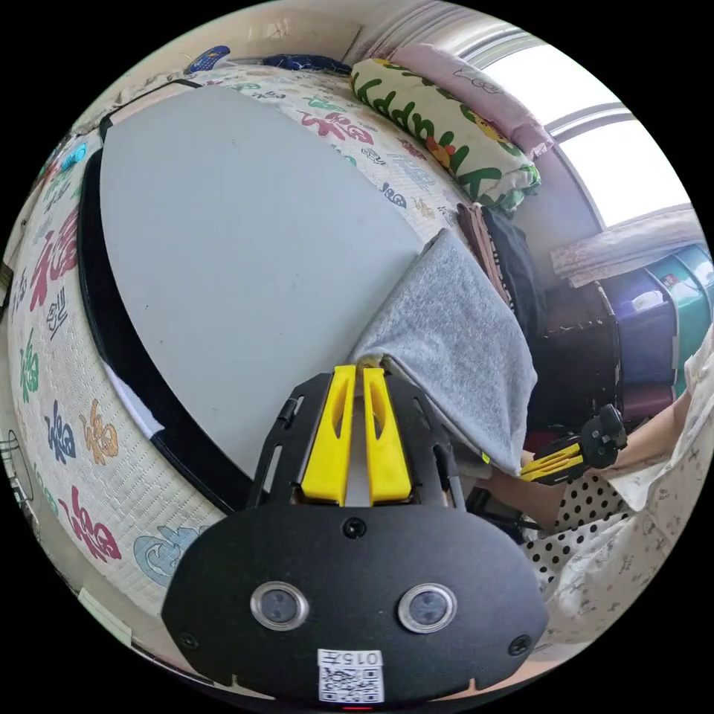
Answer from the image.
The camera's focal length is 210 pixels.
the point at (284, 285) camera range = 277 mm
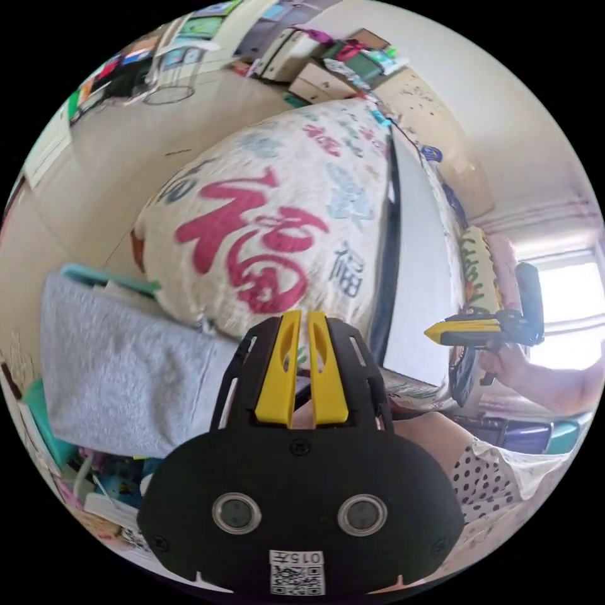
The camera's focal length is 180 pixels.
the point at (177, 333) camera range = 294 mm
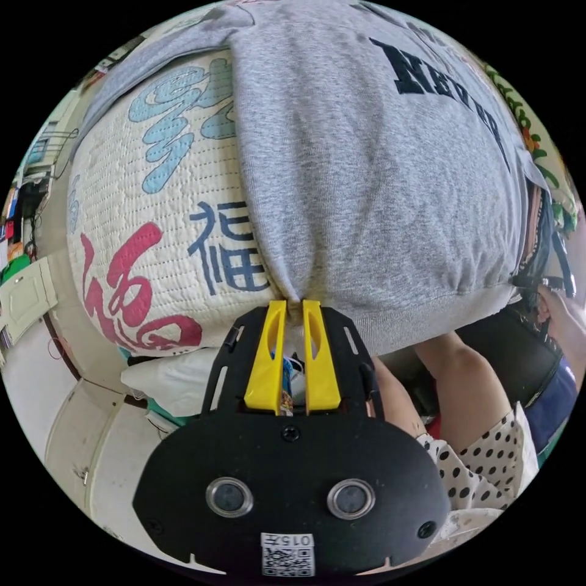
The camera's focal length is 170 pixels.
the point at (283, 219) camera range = 158 mm
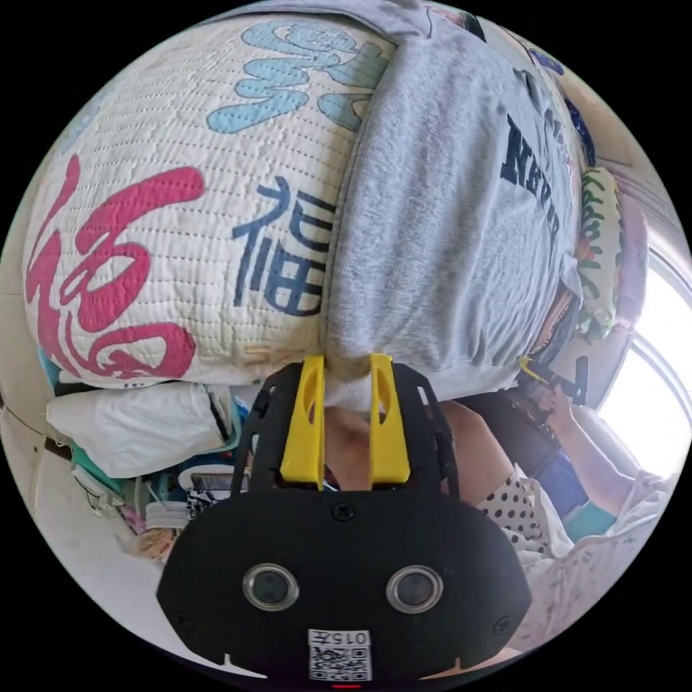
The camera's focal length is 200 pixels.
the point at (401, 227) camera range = 155 mm
